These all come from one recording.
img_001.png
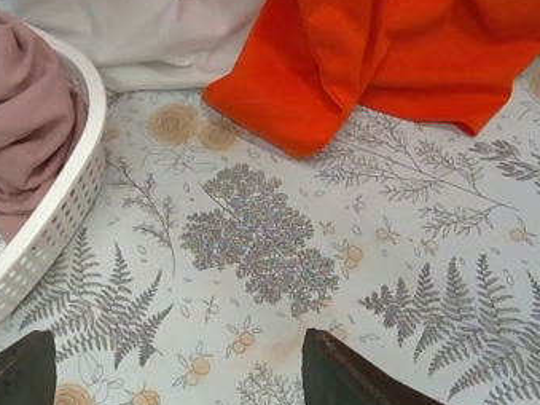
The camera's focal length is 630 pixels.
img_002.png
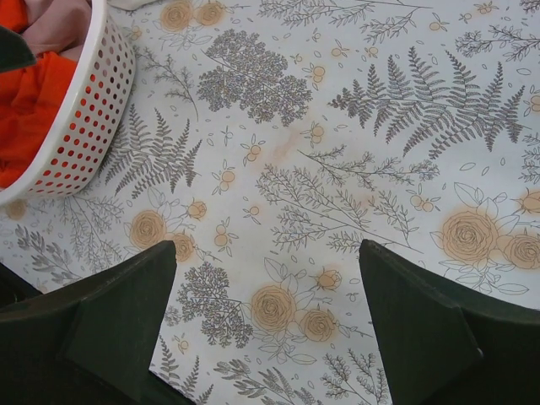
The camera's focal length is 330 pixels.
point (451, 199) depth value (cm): 27.0
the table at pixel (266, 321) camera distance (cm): 29.0
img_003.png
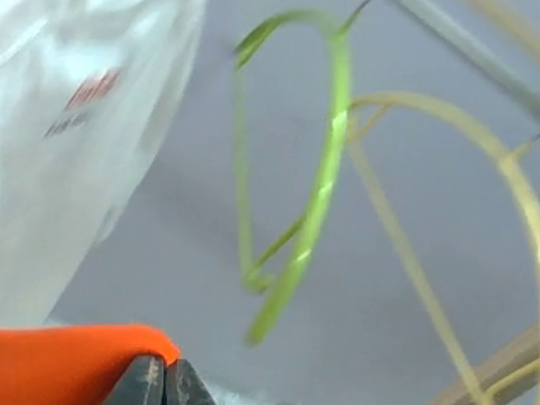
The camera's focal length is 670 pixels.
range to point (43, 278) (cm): 58.2
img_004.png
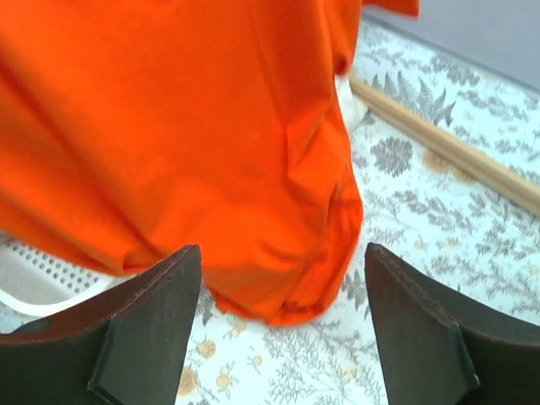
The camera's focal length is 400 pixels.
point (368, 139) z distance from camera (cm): 55.3
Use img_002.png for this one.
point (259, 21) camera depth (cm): 33.8
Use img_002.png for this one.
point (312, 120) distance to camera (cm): 30.8
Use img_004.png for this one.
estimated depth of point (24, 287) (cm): 45.2
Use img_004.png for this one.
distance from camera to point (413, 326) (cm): 9.4
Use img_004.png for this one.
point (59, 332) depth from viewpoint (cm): 7.1
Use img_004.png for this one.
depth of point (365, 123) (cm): 56.5
